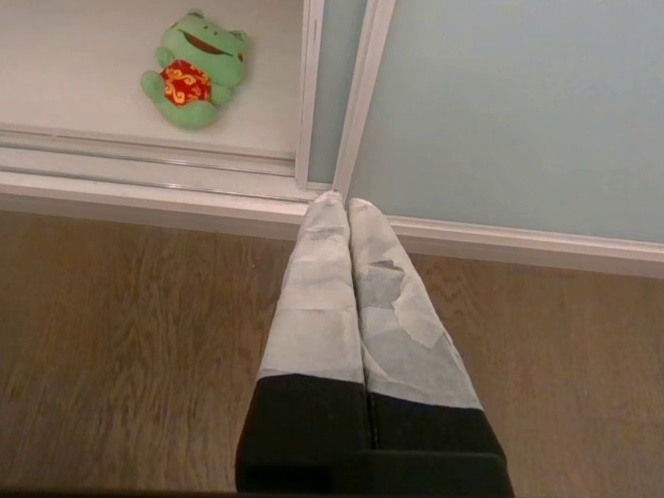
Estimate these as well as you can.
The frog at [200, 55] has a width of thirteen centimetres.
